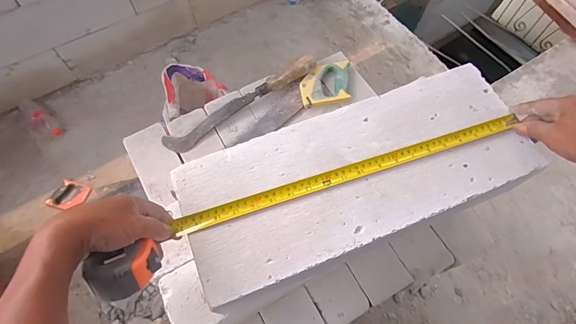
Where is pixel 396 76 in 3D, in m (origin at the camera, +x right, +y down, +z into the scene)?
(0.515, -0.404, 1.687)

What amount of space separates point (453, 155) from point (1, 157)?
5.515 feet

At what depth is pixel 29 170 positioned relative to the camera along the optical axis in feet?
4.727

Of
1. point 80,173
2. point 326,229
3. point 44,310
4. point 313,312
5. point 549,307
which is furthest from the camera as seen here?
point 80,173

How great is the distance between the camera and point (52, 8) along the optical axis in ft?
4.282

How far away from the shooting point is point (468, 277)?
1301 mm

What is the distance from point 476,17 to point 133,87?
2.186m

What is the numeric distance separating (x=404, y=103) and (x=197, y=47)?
1.404 m

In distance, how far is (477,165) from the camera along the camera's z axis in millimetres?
497

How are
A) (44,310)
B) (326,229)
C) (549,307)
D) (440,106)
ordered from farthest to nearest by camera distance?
(549,307), (440,106), (326,229), (44,310)

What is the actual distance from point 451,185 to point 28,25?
1534 millimetres

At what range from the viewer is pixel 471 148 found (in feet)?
1.677

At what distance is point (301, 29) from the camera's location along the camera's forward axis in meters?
1.807

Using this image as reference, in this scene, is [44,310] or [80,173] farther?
[80,173]

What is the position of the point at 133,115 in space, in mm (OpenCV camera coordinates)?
(-701, -213, 1619)

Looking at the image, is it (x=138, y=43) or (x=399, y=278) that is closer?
(x=399, y=278)

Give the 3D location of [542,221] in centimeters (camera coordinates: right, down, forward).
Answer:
(98.1, 22.9, 137.7)

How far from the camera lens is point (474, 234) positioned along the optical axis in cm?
76.4

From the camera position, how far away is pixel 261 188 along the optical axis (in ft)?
1.585

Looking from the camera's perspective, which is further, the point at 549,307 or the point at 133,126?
the point at 133,126

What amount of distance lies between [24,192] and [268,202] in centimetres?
138.1

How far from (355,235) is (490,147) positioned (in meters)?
0.241

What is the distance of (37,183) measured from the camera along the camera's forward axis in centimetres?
143.1
